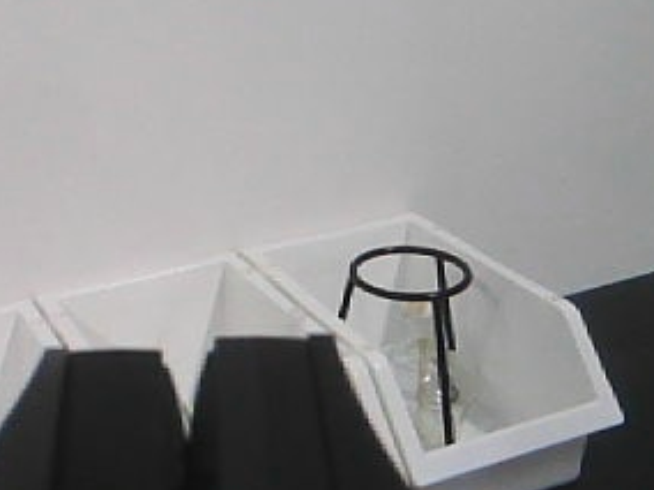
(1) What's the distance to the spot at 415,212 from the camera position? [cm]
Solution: Maybe 92.5 cm.
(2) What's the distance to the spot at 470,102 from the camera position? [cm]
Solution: Maybe 91.3 cm.
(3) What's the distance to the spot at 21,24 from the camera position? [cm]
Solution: Maybe 70.5 cm.
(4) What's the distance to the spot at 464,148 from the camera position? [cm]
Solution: Maybe 92.6 cm.
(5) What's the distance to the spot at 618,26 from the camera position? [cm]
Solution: Maybe 96.3 cm.
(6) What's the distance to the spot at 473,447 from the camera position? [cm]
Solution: Maybe 70.7 cm.
